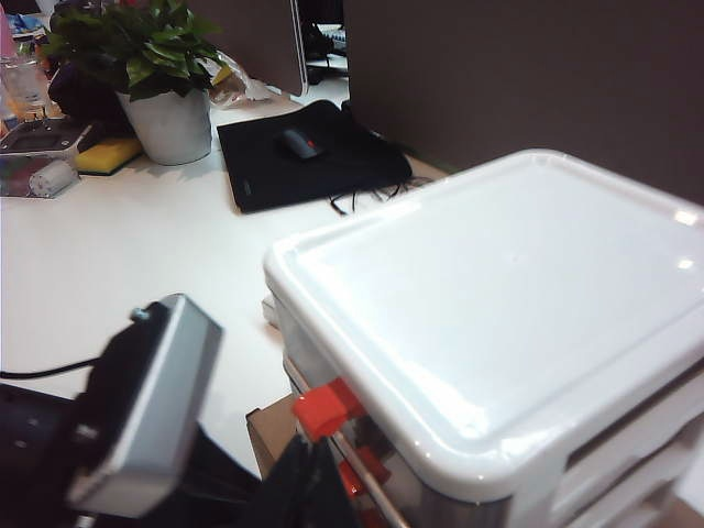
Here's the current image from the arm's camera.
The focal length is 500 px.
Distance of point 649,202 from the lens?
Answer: That's 21.9 cm.
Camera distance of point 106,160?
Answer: It's 92.0 cm away.
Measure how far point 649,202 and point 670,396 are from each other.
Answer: Just about 9.0 cm.
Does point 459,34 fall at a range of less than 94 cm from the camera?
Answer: Yes
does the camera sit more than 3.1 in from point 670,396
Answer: Yes
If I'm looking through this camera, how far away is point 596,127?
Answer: Depth: 55.7 cm.
